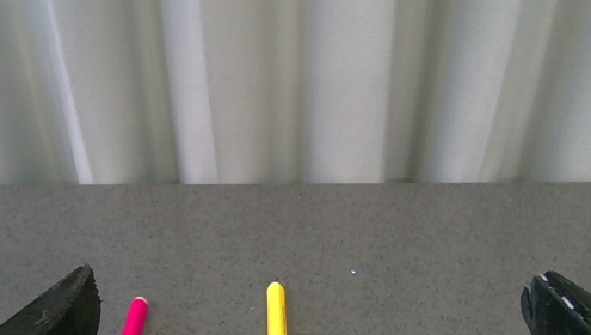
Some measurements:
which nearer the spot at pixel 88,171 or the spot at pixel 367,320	the spot at pixel 367,320
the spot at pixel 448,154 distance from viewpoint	641 millimetres
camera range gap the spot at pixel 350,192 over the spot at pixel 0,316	195 millimetres
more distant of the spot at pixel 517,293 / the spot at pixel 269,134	the spot at pixel 269,134
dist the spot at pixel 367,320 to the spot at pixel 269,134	287 millimetres
